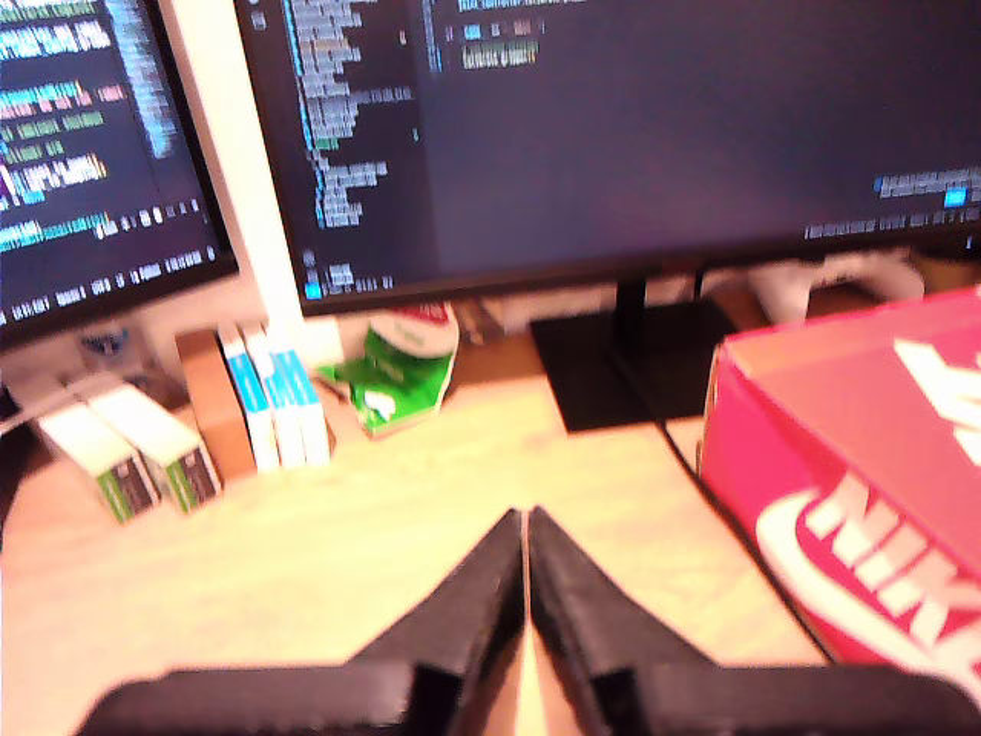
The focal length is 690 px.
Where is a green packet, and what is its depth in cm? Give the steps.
Position in the image: (396, 384)
Endpoints: (356, 408), (456, 319)
Size in the image = √((456 − 356)² + (408 − 319)²) = 134 px
Real size ≈ 10.9 cm
Distance = focal length × real size ÷ size in the image = 690 × 10.9 ÷ 134 = 56.1 cm
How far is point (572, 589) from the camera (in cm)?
9.6
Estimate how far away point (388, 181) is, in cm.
45.3
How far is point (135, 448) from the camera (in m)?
0.430
